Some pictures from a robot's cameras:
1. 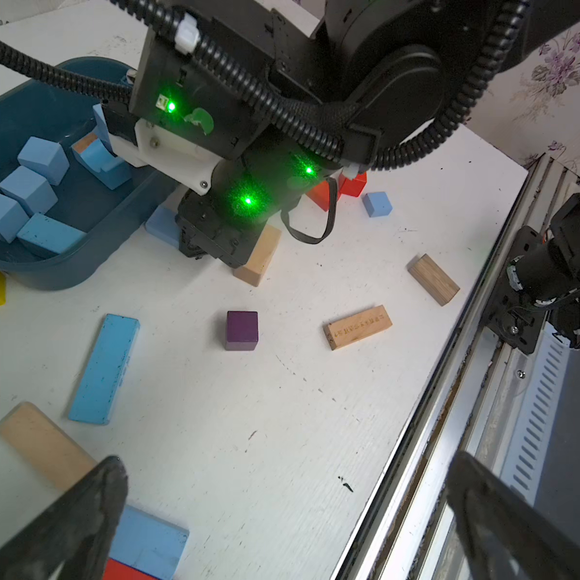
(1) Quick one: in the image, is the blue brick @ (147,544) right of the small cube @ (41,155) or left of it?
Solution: Right.
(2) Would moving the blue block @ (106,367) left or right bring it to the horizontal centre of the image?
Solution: Right.
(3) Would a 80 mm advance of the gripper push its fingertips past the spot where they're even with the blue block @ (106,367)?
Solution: No.
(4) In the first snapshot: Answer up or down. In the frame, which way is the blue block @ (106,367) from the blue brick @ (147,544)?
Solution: Up.
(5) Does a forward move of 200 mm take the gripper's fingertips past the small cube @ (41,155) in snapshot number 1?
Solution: No.
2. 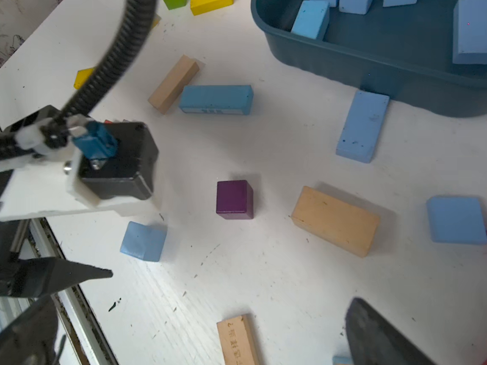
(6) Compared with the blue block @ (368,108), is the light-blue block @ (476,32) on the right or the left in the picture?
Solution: Right.
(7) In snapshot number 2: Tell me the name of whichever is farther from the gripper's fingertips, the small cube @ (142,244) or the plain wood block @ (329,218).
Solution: The small cube.
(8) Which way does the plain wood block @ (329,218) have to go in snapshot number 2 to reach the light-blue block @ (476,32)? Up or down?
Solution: Up.
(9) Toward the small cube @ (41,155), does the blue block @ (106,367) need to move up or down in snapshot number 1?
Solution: Up.
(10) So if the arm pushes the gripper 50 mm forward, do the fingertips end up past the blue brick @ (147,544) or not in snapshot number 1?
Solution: No.
